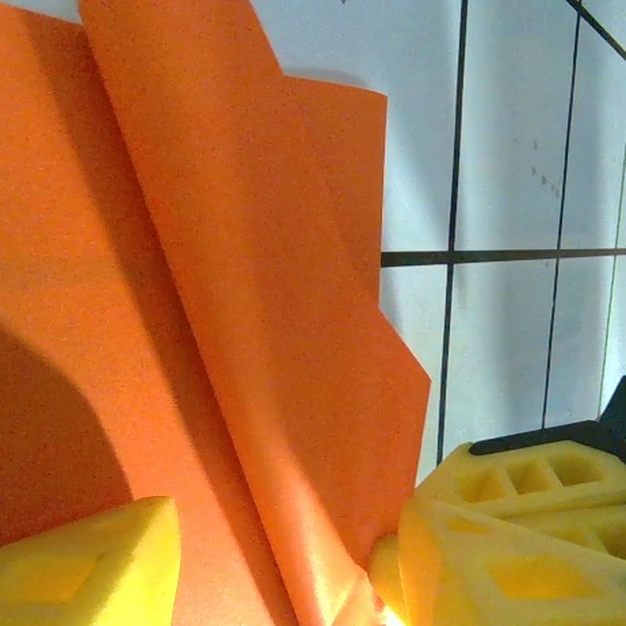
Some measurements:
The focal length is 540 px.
Question: If the gripper were to line up with the orange sheet located at [73, 407], would it shift left or right?
Answer: I'd say left.

Question: Which way in the onboard image, up or down, gets the tool pointing at the orange sheet located at [73, 407]?
Answer: Up, toward the orange sheet located at [73, 407].

